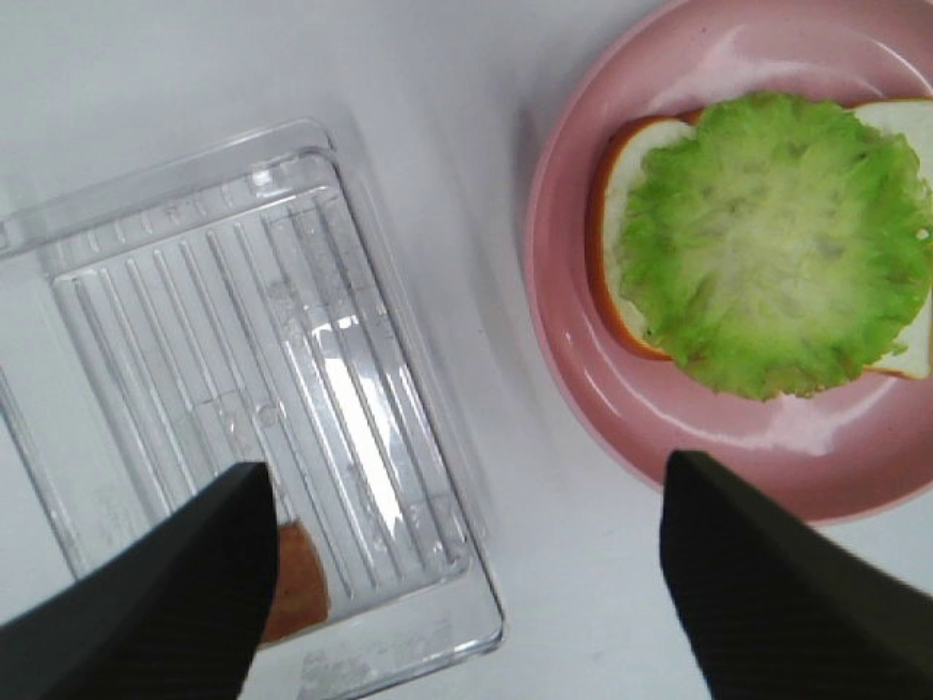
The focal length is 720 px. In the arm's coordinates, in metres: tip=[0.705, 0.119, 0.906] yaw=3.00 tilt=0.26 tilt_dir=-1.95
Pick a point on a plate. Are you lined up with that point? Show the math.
Plate: at (840, 452)
Spot straight below the gripper: (428, 349)
Error right in the picture ≈ 0.169 m
Error up in the picture ≈ -0.040 m
Picture right, in the arm's axes = (cos(yaw), sin(yaw)) = (cos(3.00), sin(3.00)) = (-0.990, 0.141)
Picture up, in the arm's axes = (-sin(yaw), cos(yaw)) = (-0.141, -0.990)
Move = error right × picture right + error up × picture up = 0.169 × (-0.990, 0.141) + (-0.040) × (-0.141, -0.990) = (-0.162, 0.063) m
Goal = tip + move = (0.705, 0.119) + (-0.162, 0.063) = (0.543, 0.182) m
Length of the move = √((-0.162)² + 0.063²) = 0.174 m
Lined up (within 0.02 m)? 0.174 ≥ 0.02, so no
